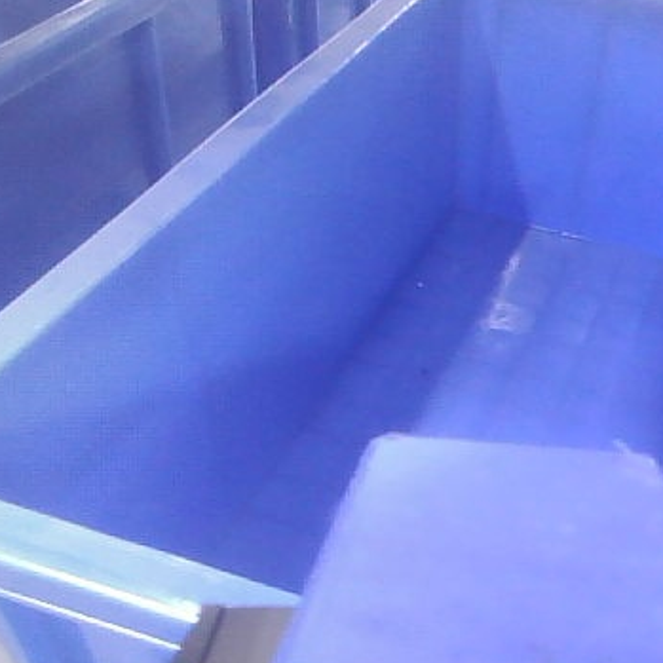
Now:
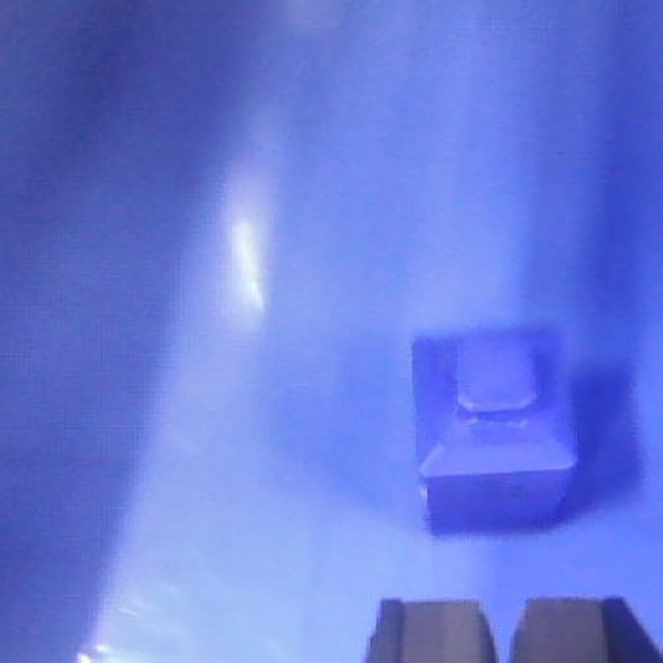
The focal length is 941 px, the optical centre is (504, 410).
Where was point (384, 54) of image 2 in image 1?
[566, 306]
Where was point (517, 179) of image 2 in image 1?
[653, 395]
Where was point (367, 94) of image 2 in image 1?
[551, 327]
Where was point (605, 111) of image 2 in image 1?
out of view
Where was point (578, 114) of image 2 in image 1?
out of view
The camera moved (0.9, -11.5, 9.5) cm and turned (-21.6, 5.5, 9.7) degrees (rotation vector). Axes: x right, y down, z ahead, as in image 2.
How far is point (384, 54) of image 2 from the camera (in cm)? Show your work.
In image 1: (566, 306)
Lens distortion: small
Corrected for the turn = (566, 306) rotated by (21.6, -5.5, -9.7) degrees = (423, -89)
Shift in y = -89 − 54 = -143 px
Pixels from centre = -89 − 410 = -499 px
Depth = (focal length × move down − pixels from centre × move ahead) ÷ shift = (941 × (-11.5) − (-499) × 9.5) ÷ (-143) = (-10821.5 − (-4740.5)) ÷ (-143) = -6081 ÷ (-143) = 42.5 cm
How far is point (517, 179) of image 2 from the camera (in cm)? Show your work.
In image 1: (653, 395)
Lens distortion: small
Corrected for the turn = (653, 395) rotated by (21.6, -5.5, -9.7) degrees = (533, 4)
Shift in y = 4 − 179 = -175 px
Pixels from centre = 4 − 410 = -406 px
Depth = (focal length × move down − pixels from centre × move ahead) ÷ shift = (941 × (-11.5) − (-406) × 9.5) ÷ (-175) = (-10821.5 − (-3857)) ÷ (-175) = -6964.5 ÷ (-175) = 39.8 cm
